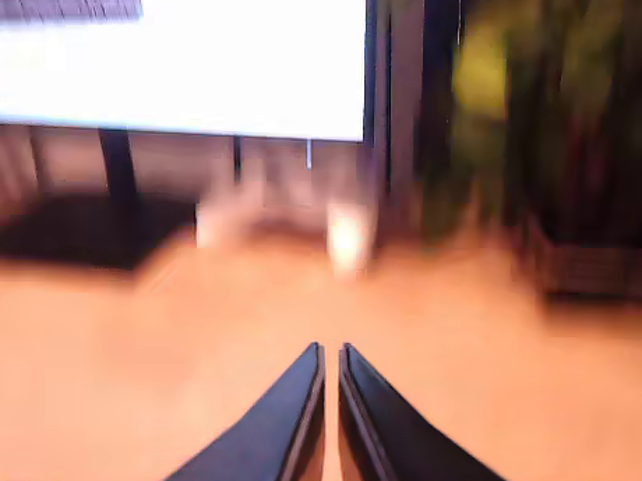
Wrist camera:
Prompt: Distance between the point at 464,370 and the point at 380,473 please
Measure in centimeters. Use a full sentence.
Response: The segment joining the point at 464,370 and the point at 380,473 has a length of 30.4 centimetres.

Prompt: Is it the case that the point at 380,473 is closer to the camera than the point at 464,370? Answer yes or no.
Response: yes

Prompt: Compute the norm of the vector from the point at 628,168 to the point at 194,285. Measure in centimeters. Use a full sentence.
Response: The 3D distance between the point at 628,168 and the point at 194,285 comes to 32.6 centimetres.

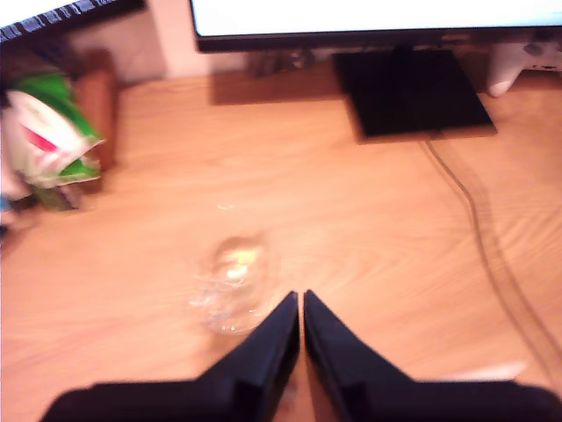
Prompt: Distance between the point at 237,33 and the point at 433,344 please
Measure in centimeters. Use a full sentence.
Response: The segment joining the point at 237,33 and the point at 433,344 has a length of 35.4 centimetres.

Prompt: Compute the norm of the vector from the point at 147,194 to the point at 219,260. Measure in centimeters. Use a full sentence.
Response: The 3D distance between the point at 147,194 and the point at 219,260 comes to 11.8 centimetres.

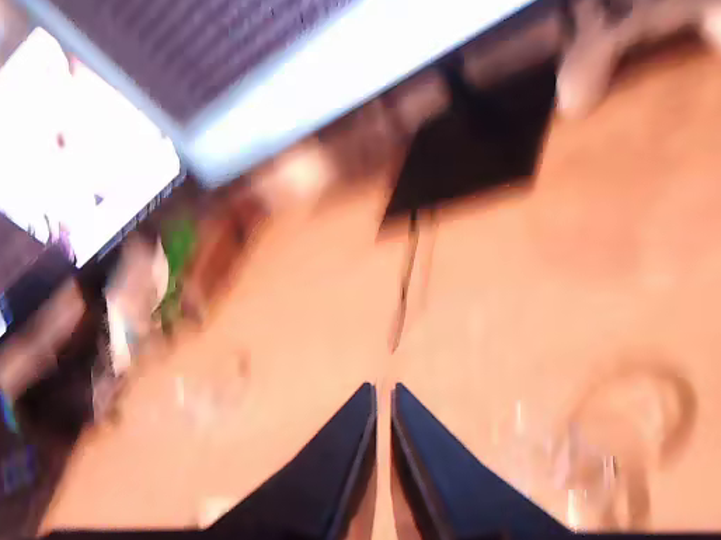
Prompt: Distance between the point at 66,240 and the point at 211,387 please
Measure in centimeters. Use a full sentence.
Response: The segment joining the point at 66,240 and the point at 211,387 has a length of 32.5 centimetres.

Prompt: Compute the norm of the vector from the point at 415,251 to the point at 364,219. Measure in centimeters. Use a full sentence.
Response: The 3D distance between the point at 415,251 and the point at 364,219 comes to 13.0 centimetres.

